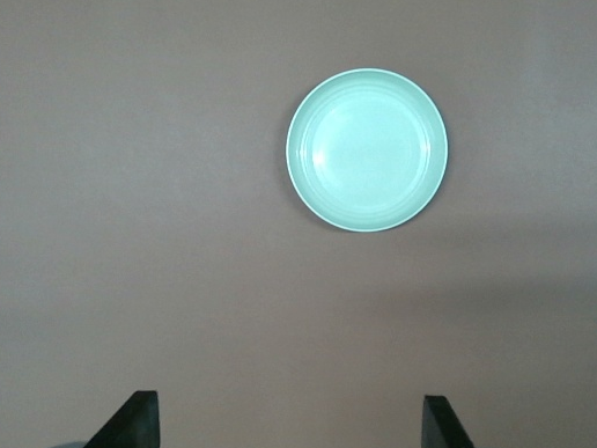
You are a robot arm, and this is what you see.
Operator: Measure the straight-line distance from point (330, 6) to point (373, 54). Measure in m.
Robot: around 0.081 m
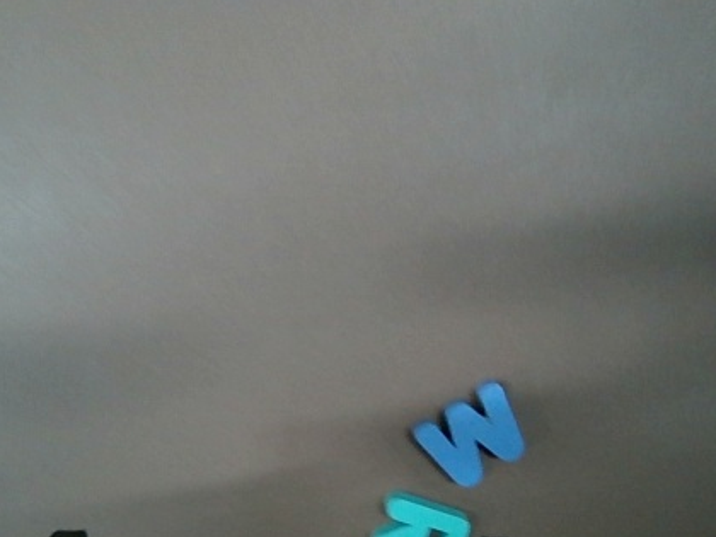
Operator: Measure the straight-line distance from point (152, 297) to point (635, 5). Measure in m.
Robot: around 0.213 m
